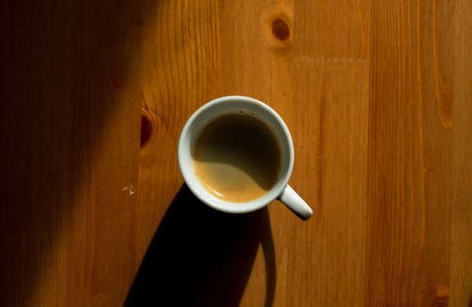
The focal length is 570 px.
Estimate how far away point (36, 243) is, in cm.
44.4
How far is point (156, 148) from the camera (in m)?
0.448
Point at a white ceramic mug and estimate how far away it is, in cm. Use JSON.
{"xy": [279, 134], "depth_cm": 41.0}
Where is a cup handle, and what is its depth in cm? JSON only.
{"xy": [295, 203], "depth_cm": 39.7}
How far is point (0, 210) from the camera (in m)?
0.443
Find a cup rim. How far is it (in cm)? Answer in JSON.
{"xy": [208, 194], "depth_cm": 40.9}
